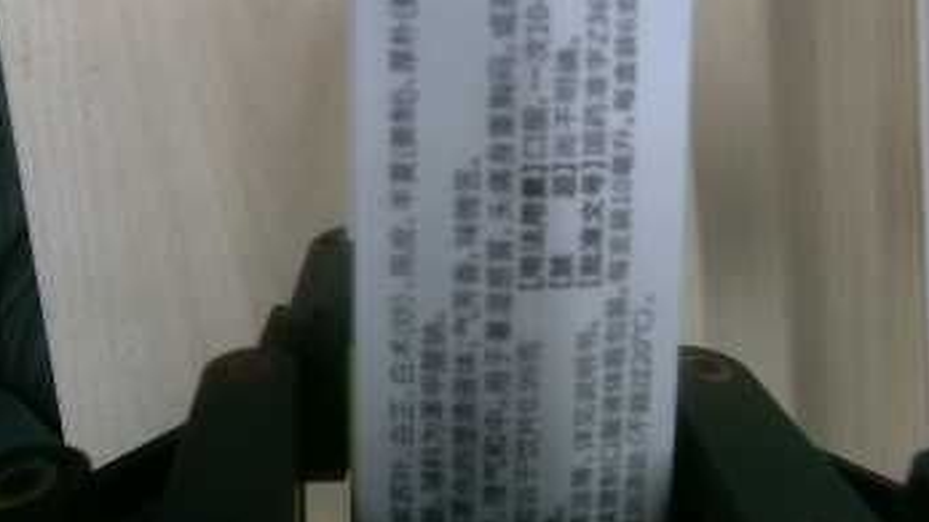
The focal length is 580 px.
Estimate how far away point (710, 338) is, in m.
0.15
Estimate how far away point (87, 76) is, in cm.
13.4
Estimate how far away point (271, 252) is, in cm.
14.1
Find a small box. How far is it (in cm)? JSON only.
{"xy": [523, 220], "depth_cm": 5.9}
